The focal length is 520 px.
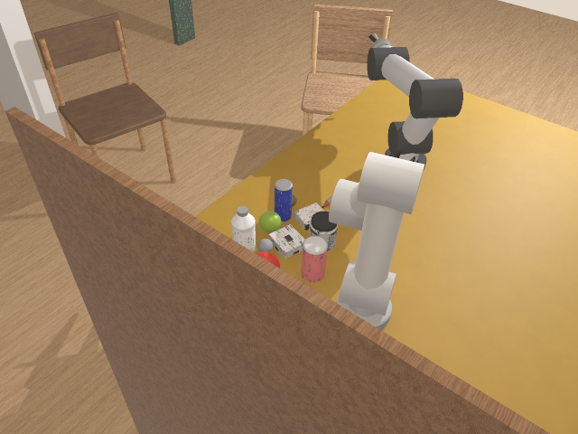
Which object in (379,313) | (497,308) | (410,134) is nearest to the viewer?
(379,313)

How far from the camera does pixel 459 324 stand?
4.367ft

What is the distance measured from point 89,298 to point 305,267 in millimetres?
564

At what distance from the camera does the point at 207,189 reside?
9.705 feet

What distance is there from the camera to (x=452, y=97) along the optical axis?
1.446 metres

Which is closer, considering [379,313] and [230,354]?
[230,354]

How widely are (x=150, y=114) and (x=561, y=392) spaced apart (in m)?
2.207

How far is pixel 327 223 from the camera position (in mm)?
1446

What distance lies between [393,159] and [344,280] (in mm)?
334

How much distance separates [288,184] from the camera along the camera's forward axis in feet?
4.950

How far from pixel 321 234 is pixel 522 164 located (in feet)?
2.817

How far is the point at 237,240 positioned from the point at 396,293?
459 mm

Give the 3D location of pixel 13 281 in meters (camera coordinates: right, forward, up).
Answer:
(-1.306, 2.448, -0.306)

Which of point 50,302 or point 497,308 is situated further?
point 50,302

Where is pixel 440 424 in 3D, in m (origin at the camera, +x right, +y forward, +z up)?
(0.186, 0.635, -0.255)

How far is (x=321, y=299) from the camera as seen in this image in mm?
671

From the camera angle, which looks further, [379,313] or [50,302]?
[50,302]

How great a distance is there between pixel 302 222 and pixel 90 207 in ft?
2.380

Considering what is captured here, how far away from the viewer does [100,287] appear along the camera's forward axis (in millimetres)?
1215

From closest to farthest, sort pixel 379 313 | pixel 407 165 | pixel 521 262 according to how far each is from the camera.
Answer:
pixel 407 165 < pixel 379 313 < pixel 521 262

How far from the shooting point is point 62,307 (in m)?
2.346

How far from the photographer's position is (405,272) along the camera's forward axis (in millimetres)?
1452

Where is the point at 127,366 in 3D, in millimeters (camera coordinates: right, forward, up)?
(-459, 1473, -426)
